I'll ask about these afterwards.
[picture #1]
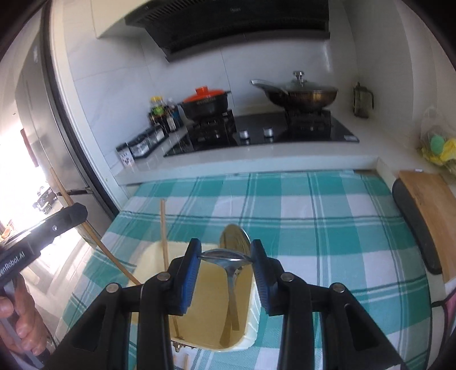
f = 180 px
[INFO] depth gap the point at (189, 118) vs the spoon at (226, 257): 62.8 cm
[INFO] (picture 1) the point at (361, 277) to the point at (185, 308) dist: 31.8 cm
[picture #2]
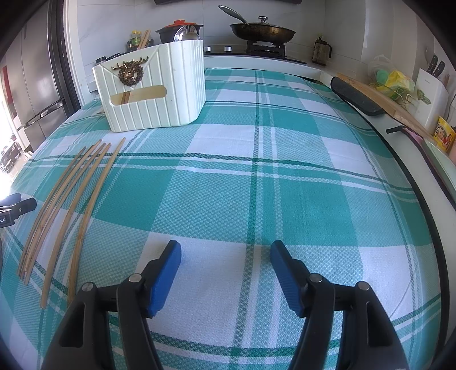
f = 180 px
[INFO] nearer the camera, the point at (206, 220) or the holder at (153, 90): The point at (206, 220)
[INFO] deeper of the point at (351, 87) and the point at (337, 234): The point at (351, 87)
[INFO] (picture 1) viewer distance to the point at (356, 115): 66.2 cm
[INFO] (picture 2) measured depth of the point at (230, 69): 49.9 cm
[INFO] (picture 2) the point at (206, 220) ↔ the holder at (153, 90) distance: 18.5 cm
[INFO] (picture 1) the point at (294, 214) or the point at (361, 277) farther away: The point at (294, 214)
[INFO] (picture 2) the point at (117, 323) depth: 8.1 cm
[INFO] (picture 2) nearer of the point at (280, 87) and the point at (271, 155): The point at (271, 155)
